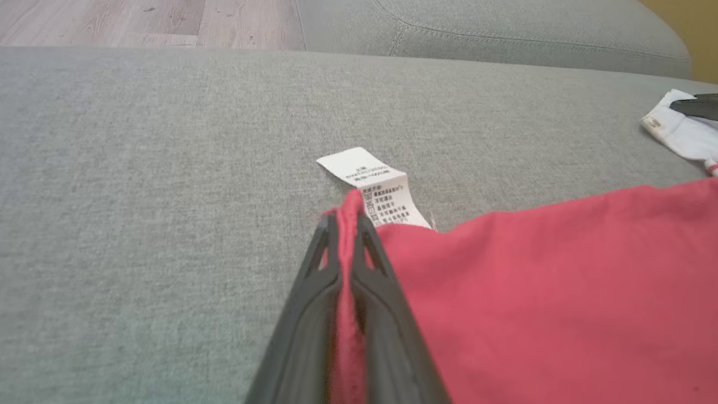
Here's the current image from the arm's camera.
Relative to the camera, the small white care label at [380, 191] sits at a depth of 14.4cm.
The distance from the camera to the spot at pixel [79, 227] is 12.0cm.
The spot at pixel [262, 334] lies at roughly 10.7cm from the camera.
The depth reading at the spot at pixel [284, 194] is 14.3cm.
